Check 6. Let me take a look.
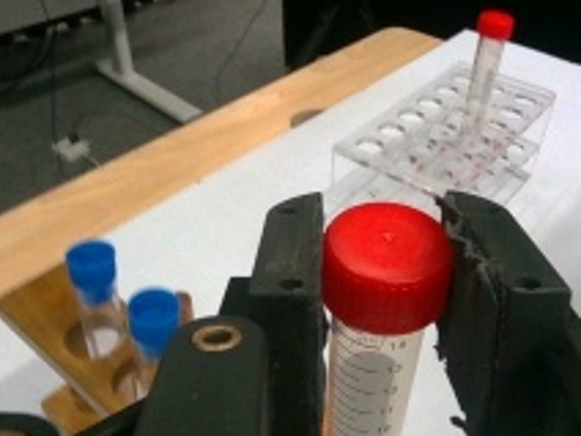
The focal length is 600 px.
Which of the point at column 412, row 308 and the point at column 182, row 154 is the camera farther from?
point at column 182, row 154
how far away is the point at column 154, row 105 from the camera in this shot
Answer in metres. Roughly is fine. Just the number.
1.79
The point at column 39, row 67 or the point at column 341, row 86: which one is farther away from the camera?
point at column 39, row 67
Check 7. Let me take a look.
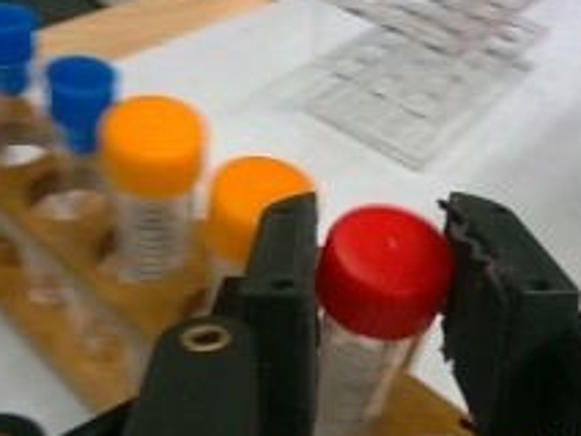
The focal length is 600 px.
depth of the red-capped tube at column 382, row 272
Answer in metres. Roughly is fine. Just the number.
0.08
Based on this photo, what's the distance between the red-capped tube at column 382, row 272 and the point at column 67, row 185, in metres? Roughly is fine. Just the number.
0.10
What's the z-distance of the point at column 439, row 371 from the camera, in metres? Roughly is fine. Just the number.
0.23
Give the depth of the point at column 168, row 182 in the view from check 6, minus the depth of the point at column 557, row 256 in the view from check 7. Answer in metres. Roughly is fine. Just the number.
0.21
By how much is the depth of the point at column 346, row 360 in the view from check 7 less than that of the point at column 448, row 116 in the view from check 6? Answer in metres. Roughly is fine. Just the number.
0.29
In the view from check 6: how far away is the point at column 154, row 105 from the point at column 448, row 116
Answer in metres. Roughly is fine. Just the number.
1.52
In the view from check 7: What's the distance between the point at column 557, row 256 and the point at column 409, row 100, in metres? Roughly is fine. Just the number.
0.13
